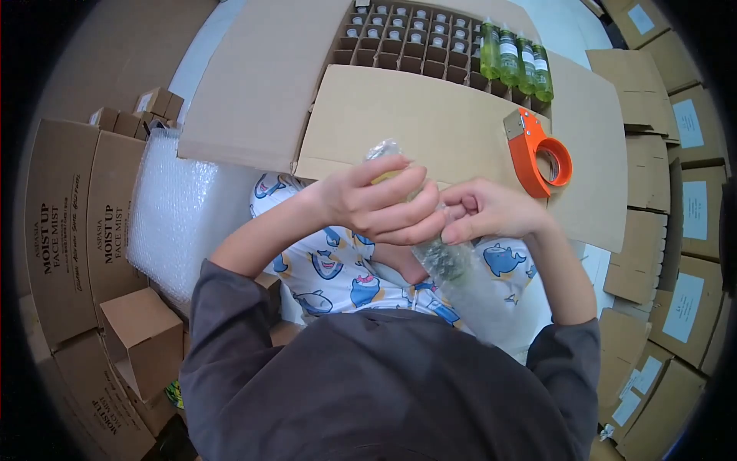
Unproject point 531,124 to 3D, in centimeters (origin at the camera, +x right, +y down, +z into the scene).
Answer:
(24.3, -17.5, 27.9)

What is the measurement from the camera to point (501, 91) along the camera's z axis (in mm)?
360

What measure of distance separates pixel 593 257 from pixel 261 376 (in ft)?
2.913

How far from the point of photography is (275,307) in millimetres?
593

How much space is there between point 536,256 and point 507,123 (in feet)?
0.794

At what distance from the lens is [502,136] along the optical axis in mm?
340

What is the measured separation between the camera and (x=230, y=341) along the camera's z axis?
0.198m

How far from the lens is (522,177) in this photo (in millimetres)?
342

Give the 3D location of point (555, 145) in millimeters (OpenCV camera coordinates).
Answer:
(295, -151, 284)

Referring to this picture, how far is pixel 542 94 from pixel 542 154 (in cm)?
13.0

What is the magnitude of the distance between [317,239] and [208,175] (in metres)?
0.234

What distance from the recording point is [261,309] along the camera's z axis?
27.1cm

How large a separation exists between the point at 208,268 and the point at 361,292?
0.941 feet

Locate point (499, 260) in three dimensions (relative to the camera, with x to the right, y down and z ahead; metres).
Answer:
(0.255, 0.047, 0.436)

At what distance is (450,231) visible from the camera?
189mm

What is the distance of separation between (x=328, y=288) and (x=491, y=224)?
33.3 cm

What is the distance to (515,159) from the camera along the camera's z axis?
339 mm

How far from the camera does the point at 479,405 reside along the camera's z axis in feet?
0.560
